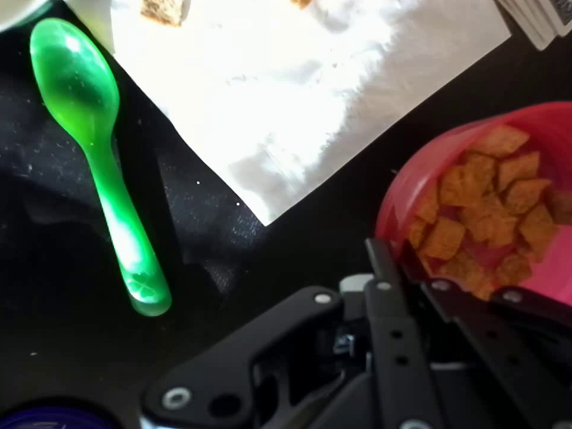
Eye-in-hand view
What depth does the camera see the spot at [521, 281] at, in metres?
The camera is separated from the spot at [521, 281] by 0.193 m.
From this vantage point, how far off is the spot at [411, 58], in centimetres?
The spot at [411, 58] sits 22.8 cm from the camera.
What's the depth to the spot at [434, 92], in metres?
From the viewpoint of this photo, the spot at [434, 92] is 0.236 m away.
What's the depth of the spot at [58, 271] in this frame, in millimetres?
Along the camera's viewing axis, the spot at [58, 271] is 253 mm out.
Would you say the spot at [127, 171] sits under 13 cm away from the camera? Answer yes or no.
No
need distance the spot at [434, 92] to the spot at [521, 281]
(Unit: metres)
The spot at [434, 92] and the spot at [521, 281] sit about 0.110 m from each other.
